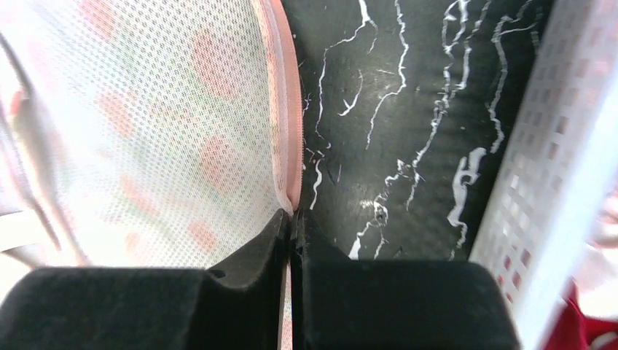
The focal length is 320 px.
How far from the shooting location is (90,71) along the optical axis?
18.3 cm

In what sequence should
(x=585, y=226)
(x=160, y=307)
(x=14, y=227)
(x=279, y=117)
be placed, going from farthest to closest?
(x=14, y=227) → (x=279, y=117) → (x=585, y=226) → (x=160, y=307)

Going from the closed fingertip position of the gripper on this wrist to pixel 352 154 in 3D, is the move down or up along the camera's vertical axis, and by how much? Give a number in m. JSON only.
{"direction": "up", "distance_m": 0.031}

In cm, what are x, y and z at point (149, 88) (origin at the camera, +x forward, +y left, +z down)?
(18.4, 9.3, -5.2)

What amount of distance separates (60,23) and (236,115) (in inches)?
4.31

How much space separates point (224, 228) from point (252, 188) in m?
0.034

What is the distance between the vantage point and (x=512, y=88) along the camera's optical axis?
17.6 centimetres

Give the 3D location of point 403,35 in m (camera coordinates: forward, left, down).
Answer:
(0.171, -0.051, -0.078)

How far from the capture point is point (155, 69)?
18.0 centimetres

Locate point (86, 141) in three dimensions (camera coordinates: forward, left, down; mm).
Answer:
(197, 140, -23)

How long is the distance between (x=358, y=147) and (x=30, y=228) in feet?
0.728

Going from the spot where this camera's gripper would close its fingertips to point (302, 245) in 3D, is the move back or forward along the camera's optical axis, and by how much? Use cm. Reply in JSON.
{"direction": "back", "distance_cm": 5.4}

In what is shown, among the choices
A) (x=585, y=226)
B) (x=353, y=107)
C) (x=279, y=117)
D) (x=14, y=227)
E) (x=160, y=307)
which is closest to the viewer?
(x=160, y=307)

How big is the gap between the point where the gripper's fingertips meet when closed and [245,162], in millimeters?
55

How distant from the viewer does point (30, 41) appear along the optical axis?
0.178 m

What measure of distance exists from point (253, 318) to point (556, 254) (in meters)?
0.091

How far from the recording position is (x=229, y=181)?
0.630 ft

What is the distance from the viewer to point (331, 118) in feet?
0.615

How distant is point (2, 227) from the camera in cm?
20.4

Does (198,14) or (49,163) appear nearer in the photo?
(198,14)

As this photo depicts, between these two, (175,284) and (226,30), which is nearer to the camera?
(175,284)

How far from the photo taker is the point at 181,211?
0.201 metres

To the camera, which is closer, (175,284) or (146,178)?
(175,284)

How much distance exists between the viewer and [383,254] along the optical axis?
21.3 centimetres

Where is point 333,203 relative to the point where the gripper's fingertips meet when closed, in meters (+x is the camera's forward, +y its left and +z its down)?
(0.055, -0.024, -0.001)

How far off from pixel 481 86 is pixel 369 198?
0.299 ft

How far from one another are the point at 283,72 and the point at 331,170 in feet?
0.219
